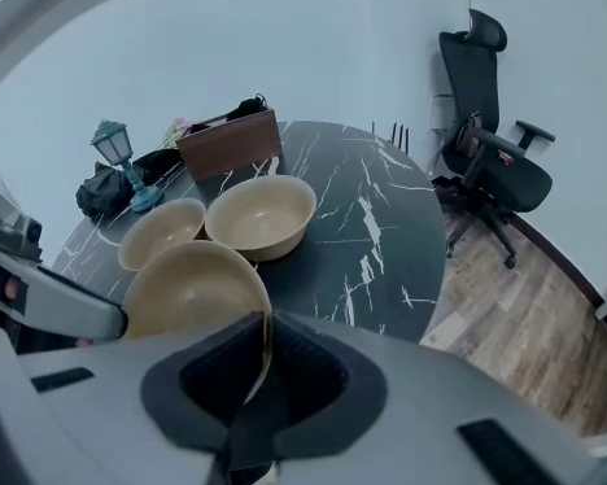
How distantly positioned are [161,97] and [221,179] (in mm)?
471

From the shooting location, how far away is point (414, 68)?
2.300ft

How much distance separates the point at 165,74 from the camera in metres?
0.391

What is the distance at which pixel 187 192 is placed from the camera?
0.331 metres

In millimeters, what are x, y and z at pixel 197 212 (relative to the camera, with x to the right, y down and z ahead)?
(-128, -36, 214)

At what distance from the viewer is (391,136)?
0.939 m

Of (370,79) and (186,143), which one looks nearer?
(186,143)

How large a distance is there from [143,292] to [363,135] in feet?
1.588

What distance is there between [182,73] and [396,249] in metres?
0.762

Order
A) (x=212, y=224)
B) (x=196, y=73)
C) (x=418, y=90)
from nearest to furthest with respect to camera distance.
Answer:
(x=212, y=224) < (x=196, y=73) < (x=418, y=90)

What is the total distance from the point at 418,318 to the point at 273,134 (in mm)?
368

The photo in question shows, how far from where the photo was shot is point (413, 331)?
0.147 m

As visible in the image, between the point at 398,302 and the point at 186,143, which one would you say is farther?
the point at 186,143

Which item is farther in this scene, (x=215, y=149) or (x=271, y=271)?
(x=215, y=149)

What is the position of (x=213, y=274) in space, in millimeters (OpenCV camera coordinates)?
(-67, 25, 137)

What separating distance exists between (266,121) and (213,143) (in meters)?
0.111

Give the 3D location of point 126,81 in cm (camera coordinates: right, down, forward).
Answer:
(-54.8, -51.0, 33.6)

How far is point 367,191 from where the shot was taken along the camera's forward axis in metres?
0.270

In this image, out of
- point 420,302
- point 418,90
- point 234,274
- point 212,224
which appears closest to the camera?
point 234,274

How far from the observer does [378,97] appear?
781mm

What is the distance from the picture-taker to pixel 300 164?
0.346 m

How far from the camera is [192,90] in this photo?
46.9 cm

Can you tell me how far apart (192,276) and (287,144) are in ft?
1.273
